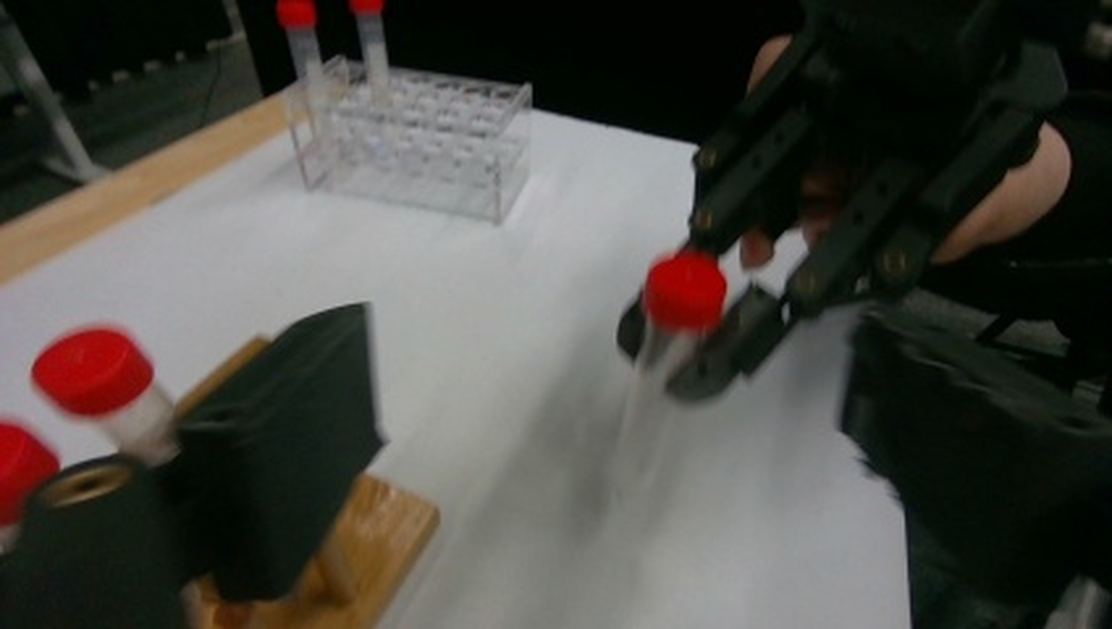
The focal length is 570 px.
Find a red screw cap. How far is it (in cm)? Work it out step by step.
Position in the image: (90, 373)
Opposite edges: (60, 339), (125, 404)
Span in the image = √((125 − 60)² + (404 − 339)²) = 92 px
Actual span ≈ 2.1 cm
Depth = focal length × actual span / span in the image = 570 × 2.1 / 92 = 13.0 cm
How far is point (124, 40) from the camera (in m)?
1.93
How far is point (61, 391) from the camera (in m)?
0.13
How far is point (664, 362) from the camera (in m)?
0.16
